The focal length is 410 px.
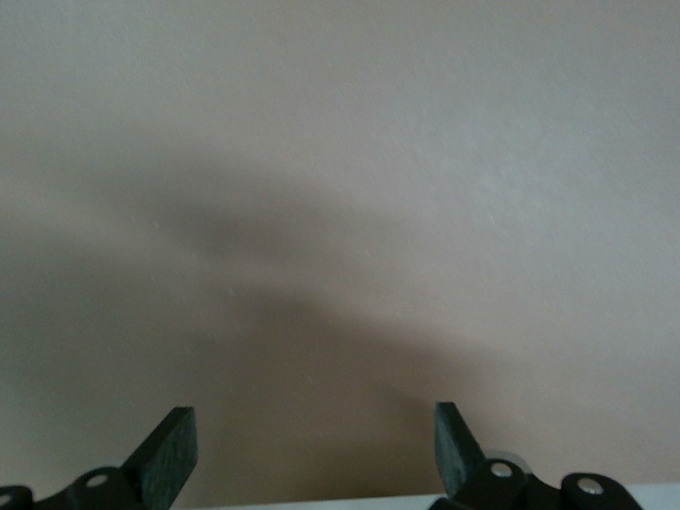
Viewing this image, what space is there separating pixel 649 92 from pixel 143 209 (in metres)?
0.306

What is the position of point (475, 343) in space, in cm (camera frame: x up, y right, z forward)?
(-5.4, 8.5, 26.4)

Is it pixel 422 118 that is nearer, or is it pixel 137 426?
pixel 422 118

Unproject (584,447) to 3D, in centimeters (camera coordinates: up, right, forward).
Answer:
(-12.6, 16.2, 27.3)

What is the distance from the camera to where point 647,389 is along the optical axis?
262 mm

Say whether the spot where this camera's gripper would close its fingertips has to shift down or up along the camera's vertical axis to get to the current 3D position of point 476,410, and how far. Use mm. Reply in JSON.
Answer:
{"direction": "down", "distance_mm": 39}

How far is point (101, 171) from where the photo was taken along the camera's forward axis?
0.257 meters

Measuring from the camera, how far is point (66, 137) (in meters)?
0.254

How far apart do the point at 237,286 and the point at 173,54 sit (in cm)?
14.4

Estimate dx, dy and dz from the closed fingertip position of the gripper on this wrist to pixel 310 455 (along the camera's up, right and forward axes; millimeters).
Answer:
(-76, -13, 125)

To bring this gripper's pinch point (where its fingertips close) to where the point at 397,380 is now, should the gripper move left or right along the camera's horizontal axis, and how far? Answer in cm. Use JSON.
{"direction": "right", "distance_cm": 4.7}

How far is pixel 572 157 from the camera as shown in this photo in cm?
23.7

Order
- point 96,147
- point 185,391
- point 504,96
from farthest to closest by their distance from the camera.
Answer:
point 185,391 → point 96,147 → point 504,96

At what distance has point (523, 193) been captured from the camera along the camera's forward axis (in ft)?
0.798

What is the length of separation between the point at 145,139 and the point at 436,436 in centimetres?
23.2

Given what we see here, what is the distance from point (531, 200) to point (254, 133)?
170 mm

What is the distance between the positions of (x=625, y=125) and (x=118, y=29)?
298mm

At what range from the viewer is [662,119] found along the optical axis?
0.755 ft

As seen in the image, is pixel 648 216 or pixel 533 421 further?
pixel 533 421

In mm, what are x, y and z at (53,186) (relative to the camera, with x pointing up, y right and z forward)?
(47, -186, 261)

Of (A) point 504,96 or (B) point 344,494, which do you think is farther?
(B) point 344,494

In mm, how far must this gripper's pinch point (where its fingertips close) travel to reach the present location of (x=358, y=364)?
111

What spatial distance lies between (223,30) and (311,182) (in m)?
0.100

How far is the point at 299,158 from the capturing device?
248mm

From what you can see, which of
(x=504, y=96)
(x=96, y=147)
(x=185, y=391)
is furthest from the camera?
(x=185, y=391)

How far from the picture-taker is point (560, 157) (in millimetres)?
238

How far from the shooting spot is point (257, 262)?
0.263 metres
